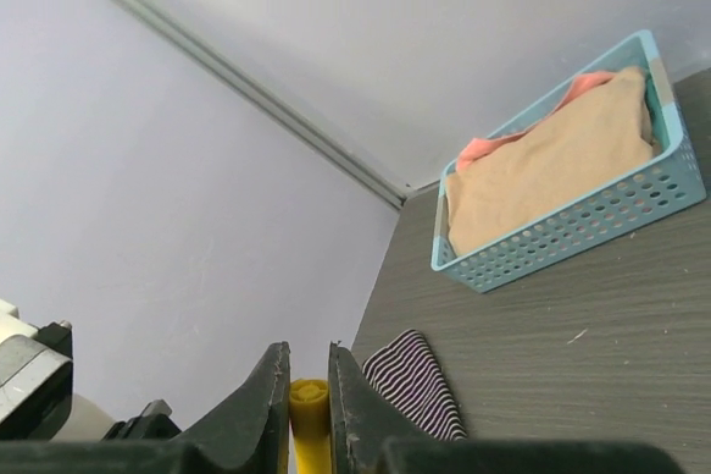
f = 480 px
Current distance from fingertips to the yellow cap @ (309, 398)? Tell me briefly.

From the fingertips, the distance to the yellow cap @ (309, 398) comes to 2.6 cm.

